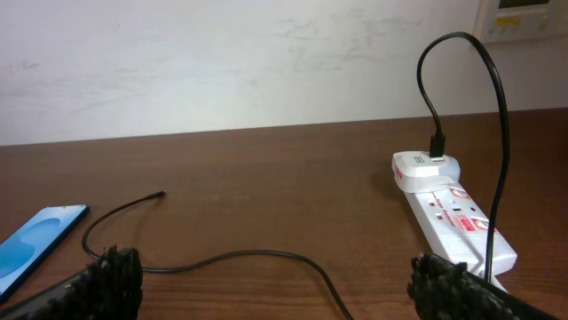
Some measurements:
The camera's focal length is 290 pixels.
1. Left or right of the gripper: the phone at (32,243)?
left
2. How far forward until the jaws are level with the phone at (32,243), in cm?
20.8
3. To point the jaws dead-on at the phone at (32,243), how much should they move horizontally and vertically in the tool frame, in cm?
31.5 left, 17.4 down
